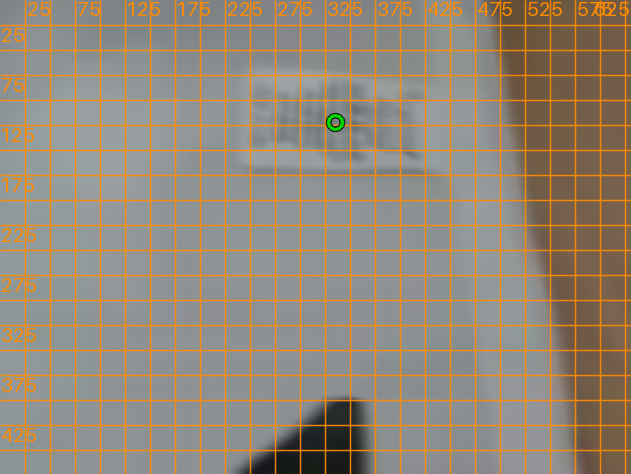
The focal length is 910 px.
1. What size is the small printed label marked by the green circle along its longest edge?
4.3 centimetres.
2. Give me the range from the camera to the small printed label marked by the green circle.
21.3 centimetres.
